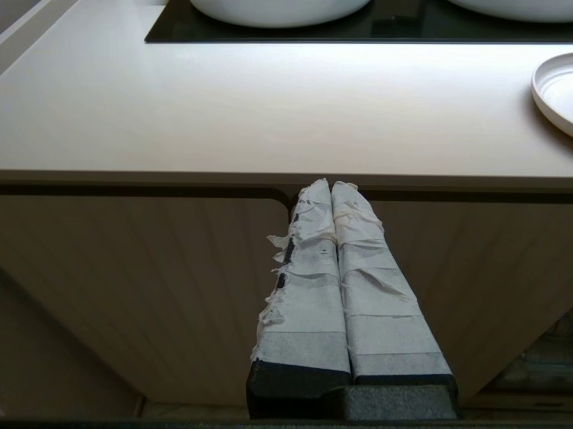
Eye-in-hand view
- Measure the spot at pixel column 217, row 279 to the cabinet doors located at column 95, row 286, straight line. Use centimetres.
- 19.4cm
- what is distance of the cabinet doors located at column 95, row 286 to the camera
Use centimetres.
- 58.8cm
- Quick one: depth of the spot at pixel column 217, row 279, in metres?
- 0.551m
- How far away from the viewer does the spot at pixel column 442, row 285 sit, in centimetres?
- 53.2cm
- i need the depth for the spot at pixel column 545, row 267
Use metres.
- 0.486m
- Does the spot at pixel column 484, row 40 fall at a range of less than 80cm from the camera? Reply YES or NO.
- YES
